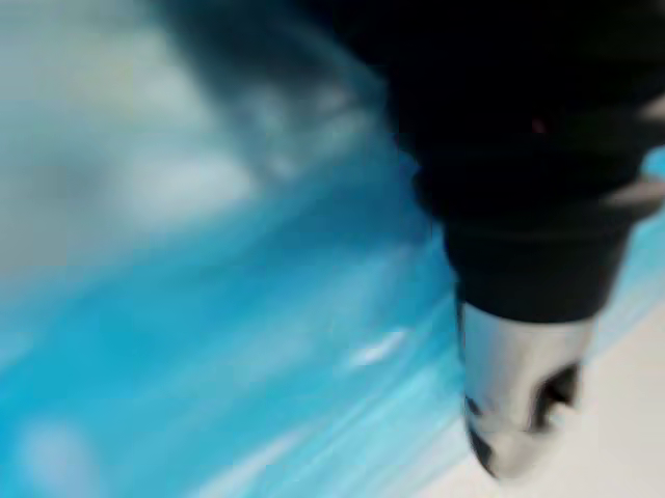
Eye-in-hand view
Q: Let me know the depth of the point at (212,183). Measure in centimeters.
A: Approximately 10.6 centimeters.
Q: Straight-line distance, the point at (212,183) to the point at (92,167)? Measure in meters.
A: About 0.036 meters apart.
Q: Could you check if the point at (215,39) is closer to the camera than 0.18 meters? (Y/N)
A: Y
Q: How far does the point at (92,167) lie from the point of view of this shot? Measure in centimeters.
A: Close to 9.9 centimeters.
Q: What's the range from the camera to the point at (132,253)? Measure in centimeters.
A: 9.6 centimeters from the camera.
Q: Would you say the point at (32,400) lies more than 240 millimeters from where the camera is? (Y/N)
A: N
